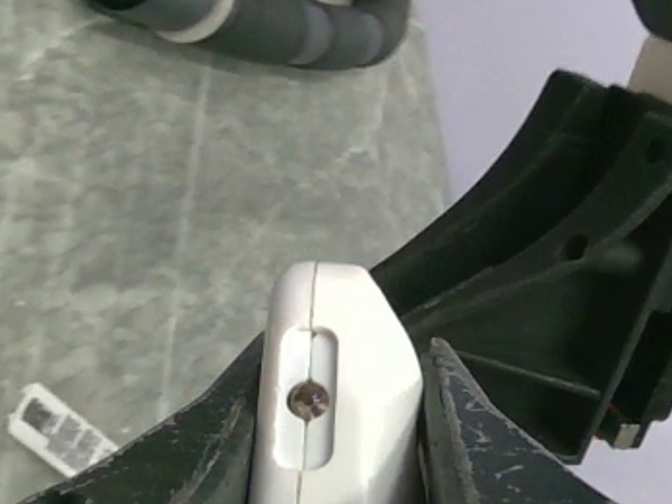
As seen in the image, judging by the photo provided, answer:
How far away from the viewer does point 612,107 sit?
0.24 m

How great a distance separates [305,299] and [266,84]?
0.46m

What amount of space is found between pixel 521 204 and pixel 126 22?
266 mm

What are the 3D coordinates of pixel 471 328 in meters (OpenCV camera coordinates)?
(0.038, 0.021, 0.229)

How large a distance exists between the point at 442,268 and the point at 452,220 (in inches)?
0.63

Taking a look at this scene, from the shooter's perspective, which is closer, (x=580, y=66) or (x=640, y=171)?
(x=640, y=171)

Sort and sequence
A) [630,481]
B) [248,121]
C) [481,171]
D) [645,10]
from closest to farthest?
[645,10], [248,121], [630,481], [481,171]

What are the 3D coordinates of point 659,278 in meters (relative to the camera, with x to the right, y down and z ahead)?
(0.086, 0.007, 0.217)

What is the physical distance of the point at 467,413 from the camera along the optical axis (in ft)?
0.37

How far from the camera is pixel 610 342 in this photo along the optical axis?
227 millimetres

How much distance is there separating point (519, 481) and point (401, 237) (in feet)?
2.04

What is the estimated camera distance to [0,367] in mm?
325

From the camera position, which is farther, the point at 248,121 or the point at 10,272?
the point at 248,121

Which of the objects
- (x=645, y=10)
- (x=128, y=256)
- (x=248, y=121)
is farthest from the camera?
(x=248, y=121)

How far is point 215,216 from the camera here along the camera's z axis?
0.47 metres

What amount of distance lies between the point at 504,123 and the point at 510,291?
66.5cm

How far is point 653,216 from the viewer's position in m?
0.22

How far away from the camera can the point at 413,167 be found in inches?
30.11

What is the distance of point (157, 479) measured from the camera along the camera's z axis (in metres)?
0.09

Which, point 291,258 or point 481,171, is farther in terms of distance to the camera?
point 481,171

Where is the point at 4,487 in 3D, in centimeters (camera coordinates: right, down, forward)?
(-12.1, 8.7, 31.6)

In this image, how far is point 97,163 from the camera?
0.40 metres

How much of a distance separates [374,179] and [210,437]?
1.930 feet
